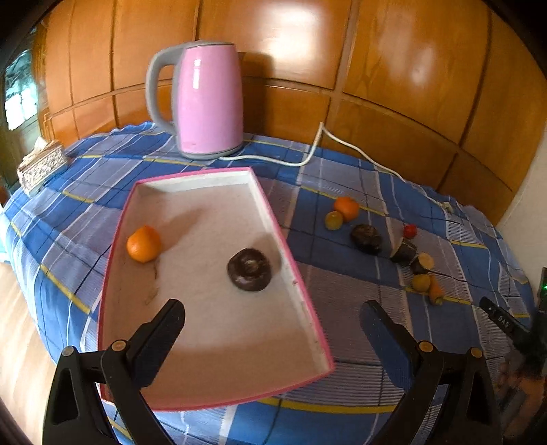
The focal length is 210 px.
1. If the dark round fruit seen at [249, 270] were put where the pink kettle is and the pink kettle where the dark round fruit seen at [249, 270] is, would the pink kettle be moving away from the camera?
No.
2. If a depth image from this camera shows near things brighter, would the dark round fruit seen at [249, 270] appear brighter than the pink kettle?
Yes.
3. Imagine looking back at the camera from the far side of the scene. Would the orange seen at [144, 243] be on your right or left compared to the dark round fruit seen at [249, 270]?
Right.
4. Which way do you tap the dark round fruit seen at [249, 270], right or left in this view, to close the gap between it and the orange seen at [144, 243]?
Left.
